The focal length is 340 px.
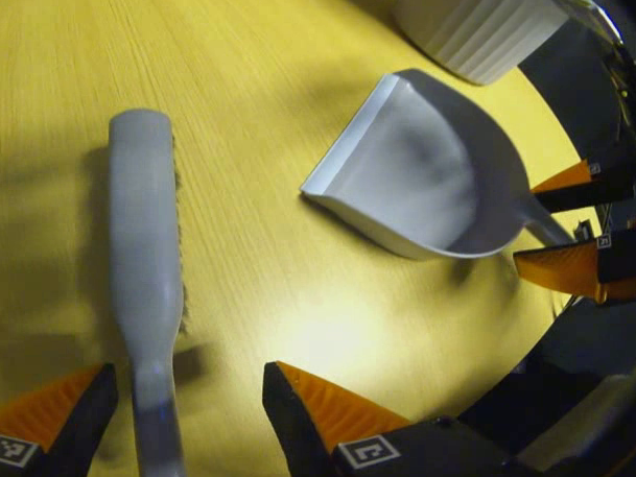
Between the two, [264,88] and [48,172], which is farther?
[264,88]

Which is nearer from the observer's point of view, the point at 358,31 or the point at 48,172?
the point at 48,172

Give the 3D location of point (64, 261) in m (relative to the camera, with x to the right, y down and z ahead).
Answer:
(-0.117, 0.015, 0.123)

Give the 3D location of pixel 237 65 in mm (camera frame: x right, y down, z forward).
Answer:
(-44, -130, 190)

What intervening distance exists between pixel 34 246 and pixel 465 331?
0.908 feet

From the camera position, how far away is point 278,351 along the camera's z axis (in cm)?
16.2

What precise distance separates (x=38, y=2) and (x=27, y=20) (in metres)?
0.036

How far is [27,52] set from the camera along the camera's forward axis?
127 millimetres

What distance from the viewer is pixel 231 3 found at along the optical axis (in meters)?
0.207

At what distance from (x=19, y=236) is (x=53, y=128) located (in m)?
0.074

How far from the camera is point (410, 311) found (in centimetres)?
20.2

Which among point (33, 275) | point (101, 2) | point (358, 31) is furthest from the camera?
point (358, 31)

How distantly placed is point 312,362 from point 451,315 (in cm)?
10.9

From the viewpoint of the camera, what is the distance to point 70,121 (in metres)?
0.136

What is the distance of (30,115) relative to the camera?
0.125m

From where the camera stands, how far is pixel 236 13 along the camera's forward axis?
20.5cm

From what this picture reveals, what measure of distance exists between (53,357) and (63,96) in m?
0.170

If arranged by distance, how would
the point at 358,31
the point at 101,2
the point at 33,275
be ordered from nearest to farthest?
the point at 33,275
the point at 101,2
the point at 358,31

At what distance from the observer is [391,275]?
20.0 cm

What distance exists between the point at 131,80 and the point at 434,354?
27.7cm

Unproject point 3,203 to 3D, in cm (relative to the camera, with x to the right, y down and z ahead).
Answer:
(-15.6, -1.9, 11.2)

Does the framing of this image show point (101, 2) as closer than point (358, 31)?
Yes

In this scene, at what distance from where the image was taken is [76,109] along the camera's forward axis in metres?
0.139
